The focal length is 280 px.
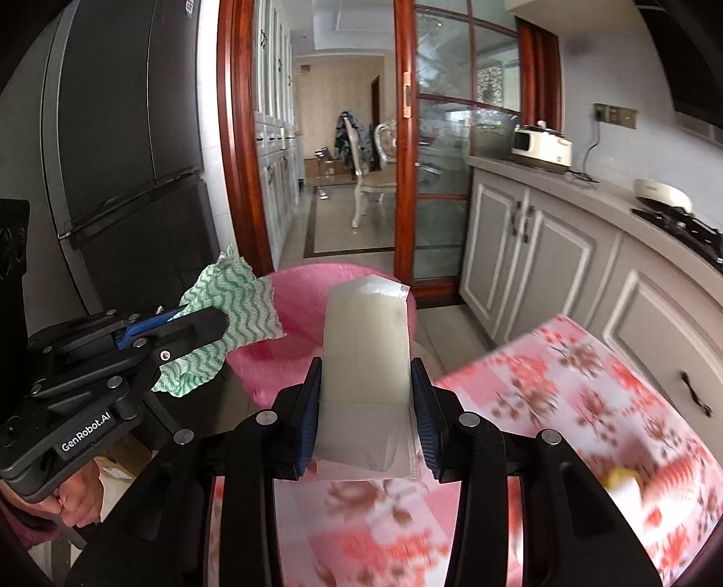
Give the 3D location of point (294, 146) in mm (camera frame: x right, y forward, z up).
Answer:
(-861, 2986, 1867)

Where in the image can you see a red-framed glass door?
[434,190]

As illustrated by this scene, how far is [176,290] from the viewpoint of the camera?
0.724 meters

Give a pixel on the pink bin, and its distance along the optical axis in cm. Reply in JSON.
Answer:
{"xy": [307, 316], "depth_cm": 46.6}

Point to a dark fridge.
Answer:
[118, 149]

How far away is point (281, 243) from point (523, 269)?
1.753 metres

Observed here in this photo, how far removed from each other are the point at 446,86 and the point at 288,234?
6.244 ft

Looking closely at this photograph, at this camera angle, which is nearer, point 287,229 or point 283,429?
point 283,429

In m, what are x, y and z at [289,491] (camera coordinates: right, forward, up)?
(-0.072, 0.214, -0.186)

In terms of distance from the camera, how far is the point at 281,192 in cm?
210.6

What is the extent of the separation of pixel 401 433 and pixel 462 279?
4.371 ft

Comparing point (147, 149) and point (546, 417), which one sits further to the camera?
point (147, 149)

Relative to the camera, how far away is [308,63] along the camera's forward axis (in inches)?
145.09

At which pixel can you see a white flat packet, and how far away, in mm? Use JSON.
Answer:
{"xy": [366, 357], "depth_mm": 109}

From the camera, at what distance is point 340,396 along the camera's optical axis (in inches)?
4.03

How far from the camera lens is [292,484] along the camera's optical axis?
22.1 cm

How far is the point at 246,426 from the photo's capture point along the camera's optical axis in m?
0.073

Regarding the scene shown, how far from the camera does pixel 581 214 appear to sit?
0.533 meters

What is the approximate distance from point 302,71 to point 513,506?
592.3cm

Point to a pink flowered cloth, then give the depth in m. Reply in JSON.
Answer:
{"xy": [565, 407], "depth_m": 0.266}

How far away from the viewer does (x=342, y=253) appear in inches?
83.29

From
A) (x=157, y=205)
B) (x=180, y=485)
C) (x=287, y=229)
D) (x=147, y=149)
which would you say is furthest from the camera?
(x=287, y=229)
